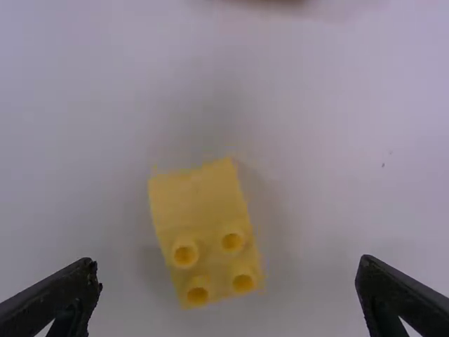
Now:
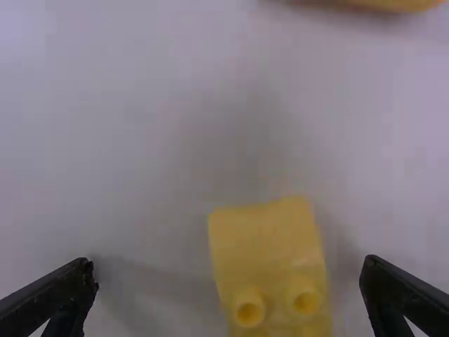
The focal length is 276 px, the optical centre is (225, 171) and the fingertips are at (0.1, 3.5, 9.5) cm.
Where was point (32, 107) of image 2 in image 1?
out of view
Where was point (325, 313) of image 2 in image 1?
[253, 251]
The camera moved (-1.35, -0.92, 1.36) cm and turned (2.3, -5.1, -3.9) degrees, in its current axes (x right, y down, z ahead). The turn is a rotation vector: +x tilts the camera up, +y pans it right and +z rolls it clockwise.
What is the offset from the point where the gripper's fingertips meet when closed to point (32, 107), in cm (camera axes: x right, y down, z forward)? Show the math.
Same point in image 1: out of view, so can't triangulate
Depth ≈ 8.7 cm
Right of the camera = (x - centre x) · depth / focal length = (32 - 225) · 8.7 / 276 = -6.1 cm
Down from the camera = (y - centre y) · depth / focal length = (107 - 171) · 8.7 / 276 = -2.0 cm
Offset = (right, down, depth) - fingertips = (-6.1, -2.0, 8.7) - (0.1, 3.5, 9.5) = (-6.2, -5.5, -0.8) cm
Between the fingers? no
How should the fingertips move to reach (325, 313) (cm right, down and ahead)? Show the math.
Same point in image 1: (253, 251)
Lens distortion: small
Without the rotation = (253, 251) rotated by (-2.3, 5.1, 3.9) degrees = (273, 267)
Disparity in x = 273 - 325 = -52 px
Pixels from centre = 273 - 225 = 48 px
Depth = (focal length · move right - pixels from centre · move ahead) / disparity = (276 · (-1.35) - 48 · 1.36) / (-52) = (-372.6 - 65.28) / (-52) = -437.88 / (-52) = 8.4 cm
Right of the camera = (x - centre x) · depth / focal length = (325 - 225) · 8.4 / 276 = 3.0 cm
Down from the camera = (y - centre y) · depth / focal length = (313 - 171) · 8.4 / 276 = 4.3 cm
Offset = (right, down, depth) - fingertips = (3.0, 4.3, 8.4) - (0.1, 3.5, 9.5) = (2.9, 0.8, -1.1) cm
Between the fingers? maybe
